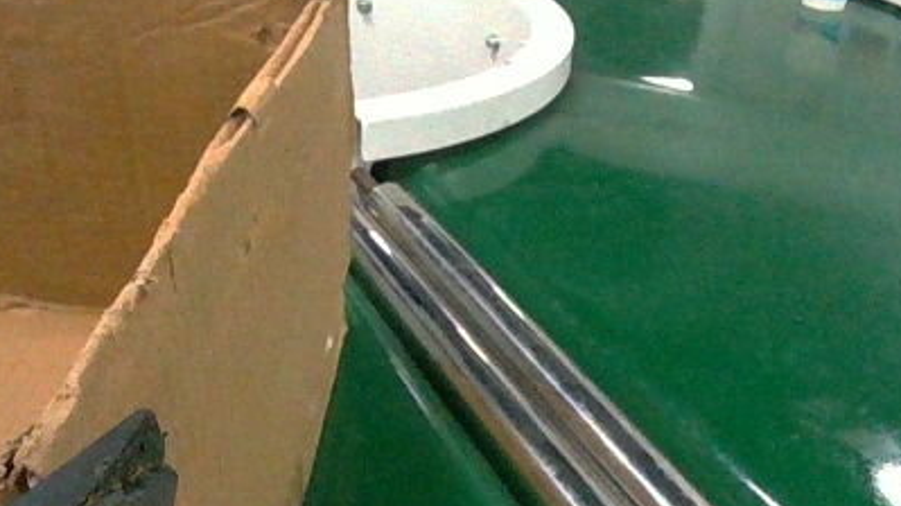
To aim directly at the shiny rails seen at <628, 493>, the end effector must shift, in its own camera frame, down.
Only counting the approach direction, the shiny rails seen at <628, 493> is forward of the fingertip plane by 22.9 cm.
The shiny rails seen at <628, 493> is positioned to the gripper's right.
